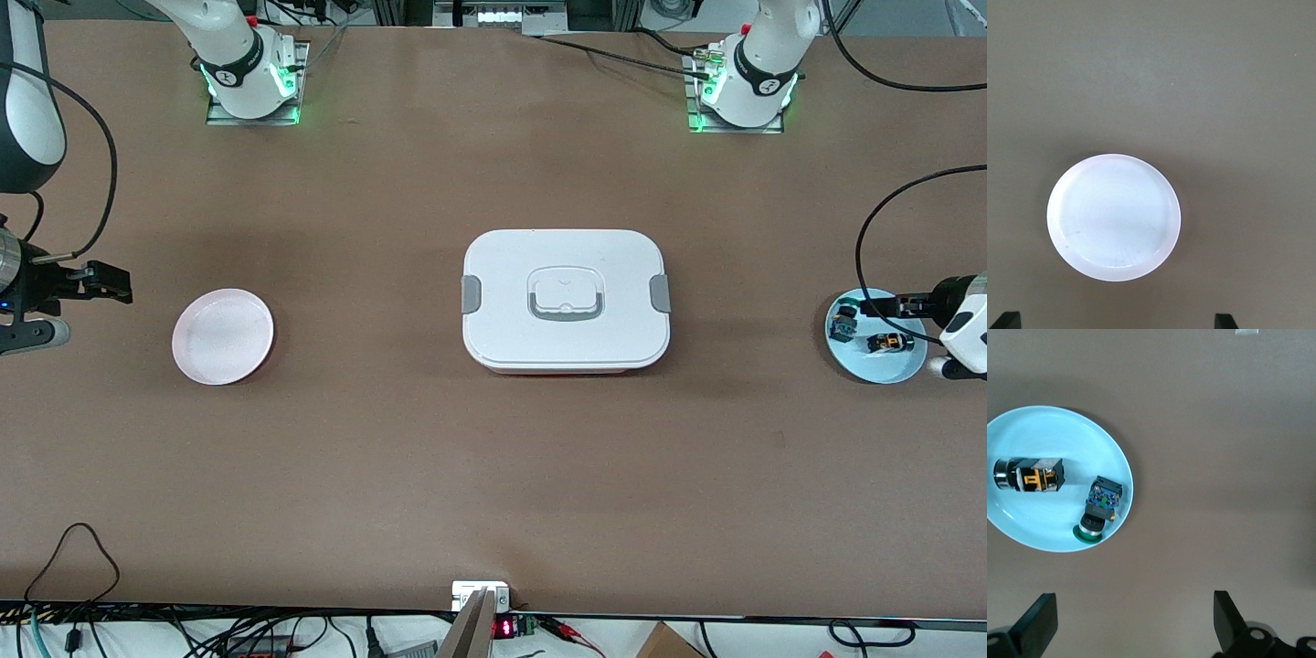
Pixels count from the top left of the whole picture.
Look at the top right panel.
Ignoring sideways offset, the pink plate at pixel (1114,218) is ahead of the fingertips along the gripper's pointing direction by 12.1 inches.
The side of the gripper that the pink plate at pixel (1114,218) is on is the left.
